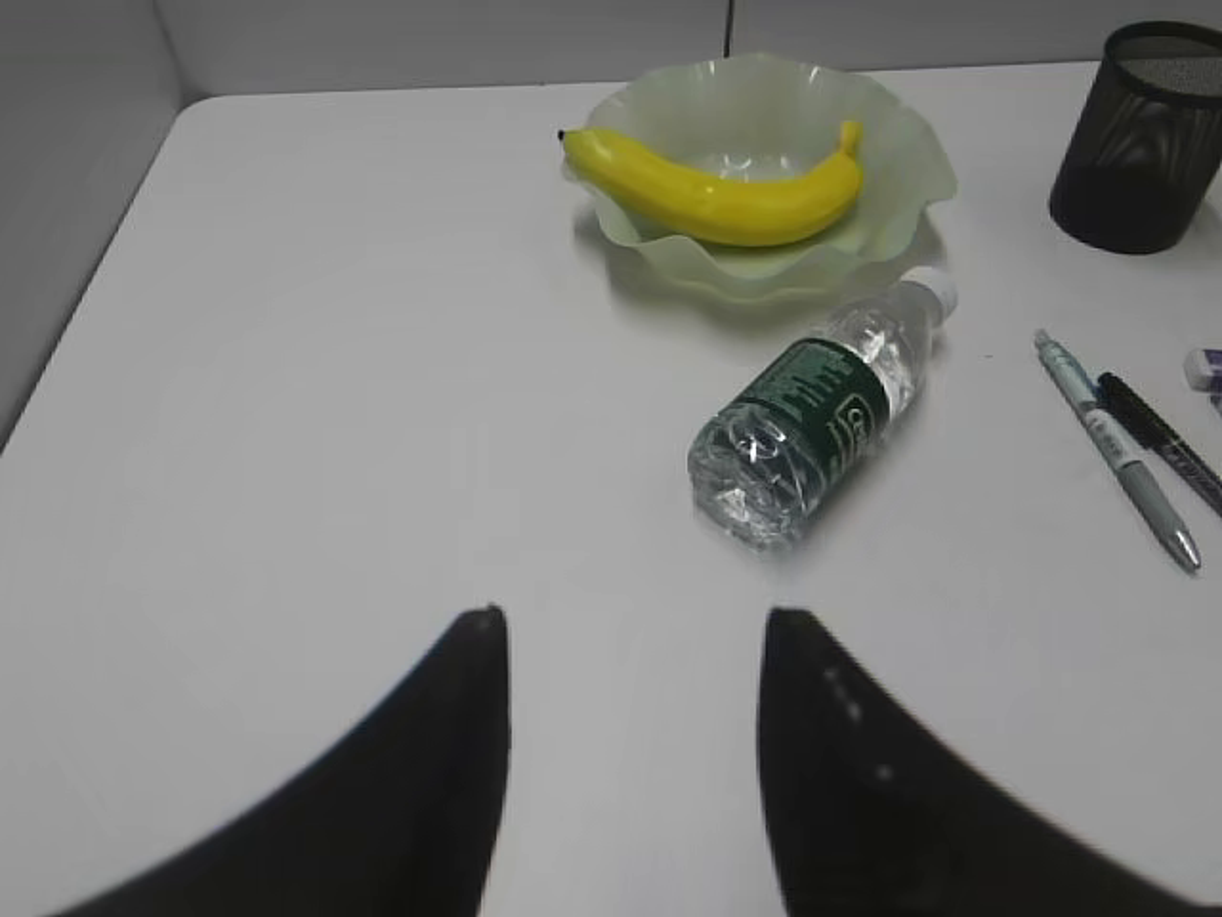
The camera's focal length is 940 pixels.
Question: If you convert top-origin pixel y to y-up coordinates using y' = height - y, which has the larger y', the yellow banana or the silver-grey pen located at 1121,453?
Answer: The yellow banana.

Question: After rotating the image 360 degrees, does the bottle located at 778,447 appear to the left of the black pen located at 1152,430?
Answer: Yes.

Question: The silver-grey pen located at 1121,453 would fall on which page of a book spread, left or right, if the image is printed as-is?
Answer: Right.

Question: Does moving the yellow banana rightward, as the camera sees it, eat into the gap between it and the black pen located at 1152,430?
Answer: Yes.

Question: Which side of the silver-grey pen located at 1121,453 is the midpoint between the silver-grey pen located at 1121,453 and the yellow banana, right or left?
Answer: Left.

